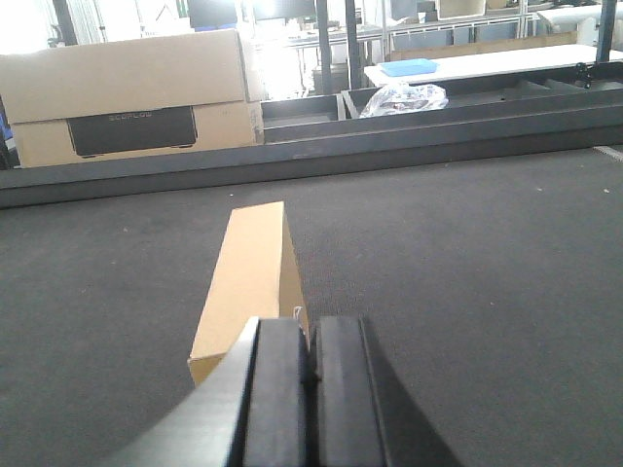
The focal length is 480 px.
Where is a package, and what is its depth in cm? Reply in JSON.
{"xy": [396, 97], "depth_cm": 170.7}
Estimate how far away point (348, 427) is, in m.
0.076
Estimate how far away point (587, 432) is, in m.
0.380
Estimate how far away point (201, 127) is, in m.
0.944
